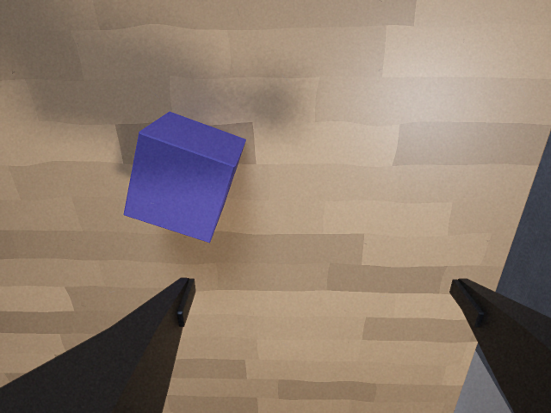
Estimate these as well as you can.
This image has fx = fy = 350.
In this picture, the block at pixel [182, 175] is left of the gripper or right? left
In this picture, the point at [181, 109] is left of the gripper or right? left
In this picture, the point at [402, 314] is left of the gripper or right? right
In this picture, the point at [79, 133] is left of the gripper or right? left
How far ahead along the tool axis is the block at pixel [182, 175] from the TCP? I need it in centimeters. 8.6 cm
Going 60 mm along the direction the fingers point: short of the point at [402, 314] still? yes
